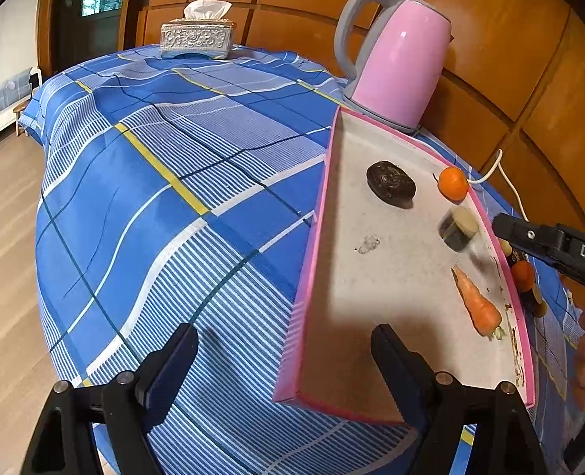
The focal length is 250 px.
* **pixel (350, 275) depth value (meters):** 0.143
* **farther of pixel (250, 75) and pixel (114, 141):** pixel (250, 75)
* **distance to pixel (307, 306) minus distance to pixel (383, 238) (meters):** -0.083
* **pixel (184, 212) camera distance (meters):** 0.142
